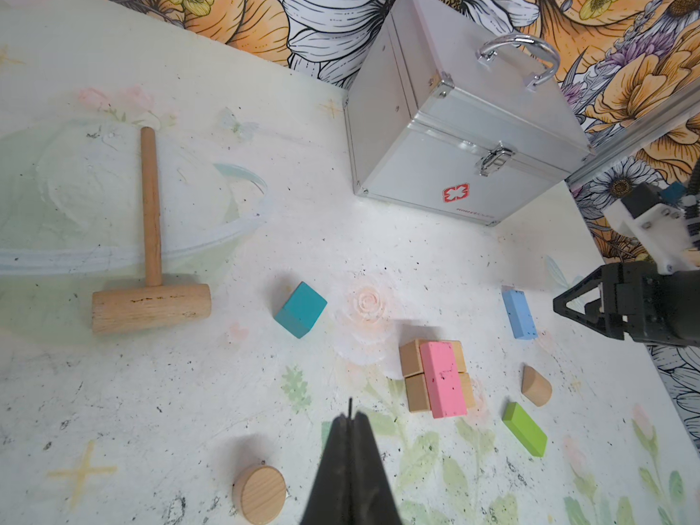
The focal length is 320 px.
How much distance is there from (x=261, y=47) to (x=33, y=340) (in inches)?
15.62

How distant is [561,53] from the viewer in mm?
498

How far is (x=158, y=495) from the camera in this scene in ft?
0.694

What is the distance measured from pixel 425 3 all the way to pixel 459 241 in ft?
0.886

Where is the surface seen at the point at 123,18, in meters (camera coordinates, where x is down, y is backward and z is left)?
(-0.254, -0.350, 0.252)

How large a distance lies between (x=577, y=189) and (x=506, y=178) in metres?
0.524

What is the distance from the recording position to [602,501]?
38.3cm

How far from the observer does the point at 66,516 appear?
0.190 metres

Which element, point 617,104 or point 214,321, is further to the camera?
point 617,104

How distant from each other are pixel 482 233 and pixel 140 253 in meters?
0.439

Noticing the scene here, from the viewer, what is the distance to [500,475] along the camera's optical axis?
0.333m

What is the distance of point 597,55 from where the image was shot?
509mm

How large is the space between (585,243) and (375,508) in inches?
29.13

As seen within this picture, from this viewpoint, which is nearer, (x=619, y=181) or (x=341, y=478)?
(x=341, y=478)

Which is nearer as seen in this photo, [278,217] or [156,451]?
[156,451]

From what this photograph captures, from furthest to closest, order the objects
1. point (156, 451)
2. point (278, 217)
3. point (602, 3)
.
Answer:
point (602, 3) → point (278, 217) → point (156, 451)

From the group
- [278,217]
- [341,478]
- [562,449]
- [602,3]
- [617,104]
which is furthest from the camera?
[617,104]

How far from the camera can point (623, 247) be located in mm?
695

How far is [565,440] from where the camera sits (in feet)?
1.295

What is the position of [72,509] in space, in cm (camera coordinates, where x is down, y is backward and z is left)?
(13.4, -19.2, 16.1)

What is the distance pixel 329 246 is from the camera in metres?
0.351

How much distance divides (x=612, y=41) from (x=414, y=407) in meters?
0.601

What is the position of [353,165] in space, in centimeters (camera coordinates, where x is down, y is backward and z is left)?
(-11.8, -41.2, -0.4)
